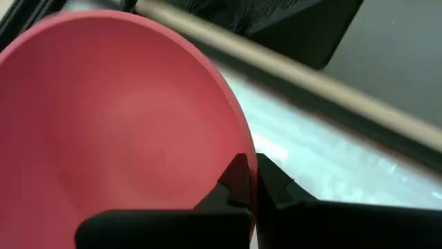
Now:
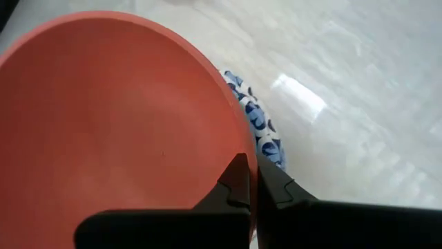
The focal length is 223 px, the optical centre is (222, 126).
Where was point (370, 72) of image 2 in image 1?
hidden
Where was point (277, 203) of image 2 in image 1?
on the gripper
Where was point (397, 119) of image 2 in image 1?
out of view
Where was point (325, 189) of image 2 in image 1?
out of view
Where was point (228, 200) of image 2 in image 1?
on the gripper
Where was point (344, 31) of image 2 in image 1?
hidden
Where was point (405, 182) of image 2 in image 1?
out of view
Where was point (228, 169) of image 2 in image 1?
on the gripper
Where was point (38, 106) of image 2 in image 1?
out of view
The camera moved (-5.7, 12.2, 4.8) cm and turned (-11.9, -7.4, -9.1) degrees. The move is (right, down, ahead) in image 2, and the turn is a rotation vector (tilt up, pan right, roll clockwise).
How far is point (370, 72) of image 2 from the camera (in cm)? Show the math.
Same point in image 1: hidden, so can't triangulate
Estimated depth ~ 21.3 cm
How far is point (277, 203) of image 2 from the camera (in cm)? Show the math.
Same point in image 1: it moves with the camera, so can't triangulate
Estimated depth ~ 6.0 cm
